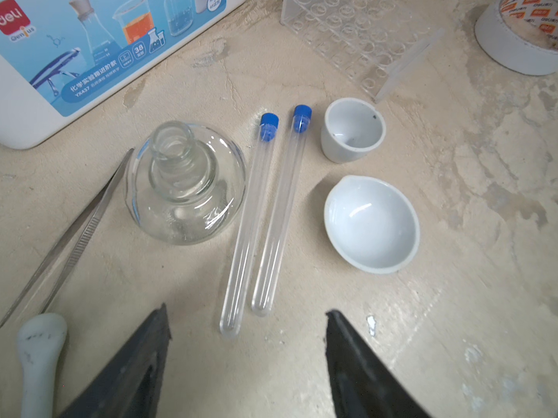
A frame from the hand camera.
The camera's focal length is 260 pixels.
**I need to point straight at the white pestle. How much left/right, how much up/down?**
left: 0.119 m, down: 0.067 m

**How does the arm need to move the fingertips, in the gripper frame, to reach the small white cup?**
right: 0.092 m, up: 0.023 m, forward: 0.150 m

**Is the shallow white dish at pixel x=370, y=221 positioned less than 0.23 m from the arm's fingertips? Answer yes or no.**
yes

**I need the approach-axis distance from the fingertips to the white pestle.**
0.034 m

